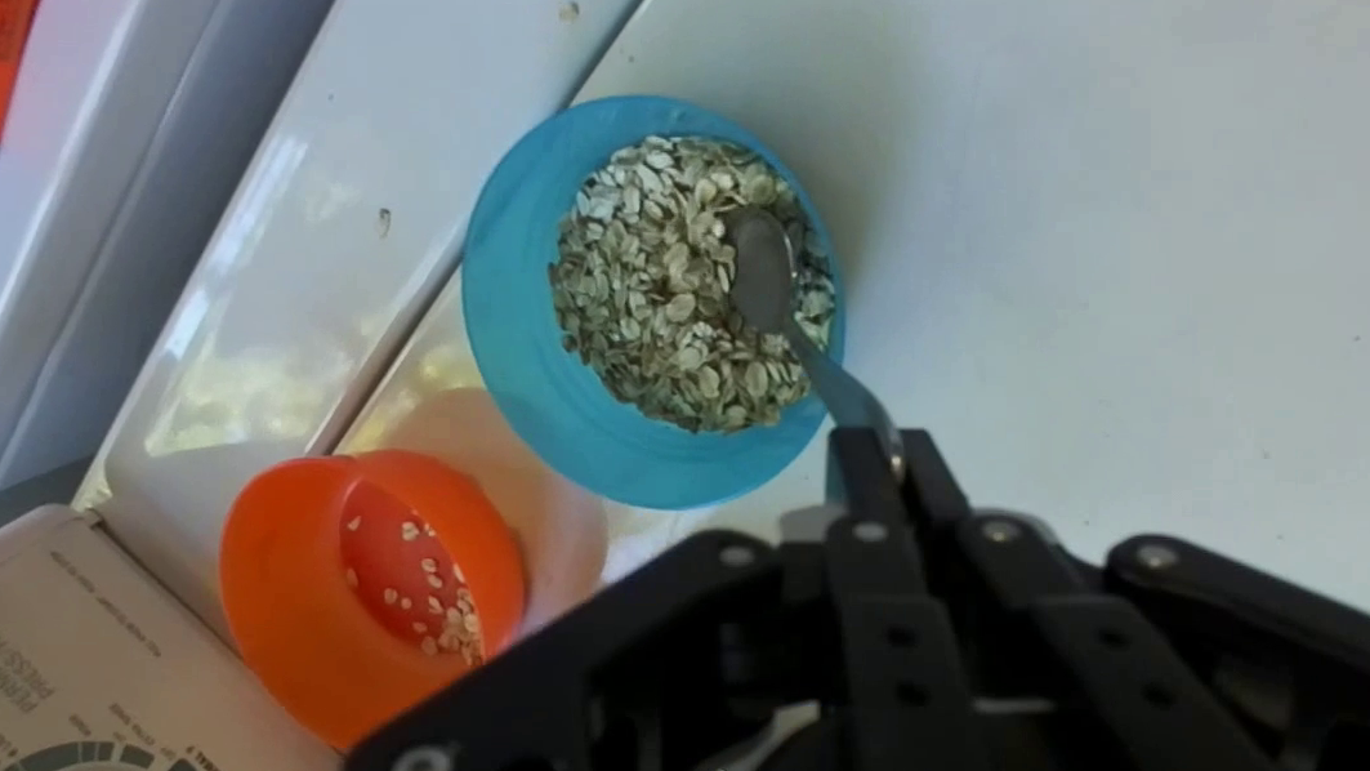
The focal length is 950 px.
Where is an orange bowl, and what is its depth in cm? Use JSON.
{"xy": [311, 646], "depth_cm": 38.4}
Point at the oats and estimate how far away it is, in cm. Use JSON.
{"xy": [665, 311], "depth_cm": 29.4}
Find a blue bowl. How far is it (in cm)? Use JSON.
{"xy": [659, 472], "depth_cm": 30.7}
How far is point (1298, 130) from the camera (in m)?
0.246
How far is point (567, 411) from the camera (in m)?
0.313
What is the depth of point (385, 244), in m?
0.352
